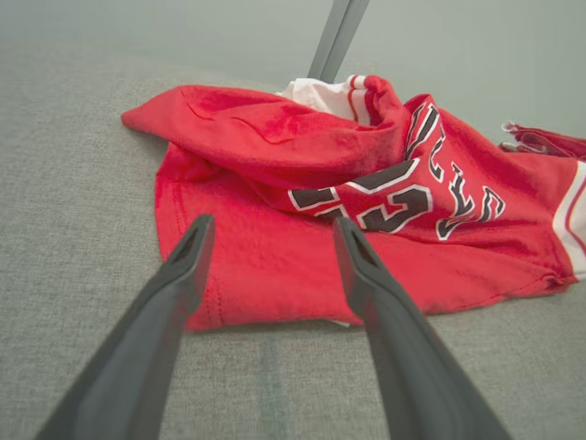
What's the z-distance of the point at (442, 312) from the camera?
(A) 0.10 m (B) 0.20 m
(B) 0.20 m
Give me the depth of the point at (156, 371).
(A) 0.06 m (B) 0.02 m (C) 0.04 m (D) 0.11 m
(A) 0.06 m
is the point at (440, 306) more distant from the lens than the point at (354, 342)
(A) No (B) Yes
(B) Yes
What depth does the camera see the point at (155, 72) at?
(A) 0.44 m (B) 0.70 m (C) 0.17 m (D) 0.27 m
(D) 0.27 m
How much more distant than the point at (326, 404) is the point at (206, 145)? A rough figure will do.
0.03 m
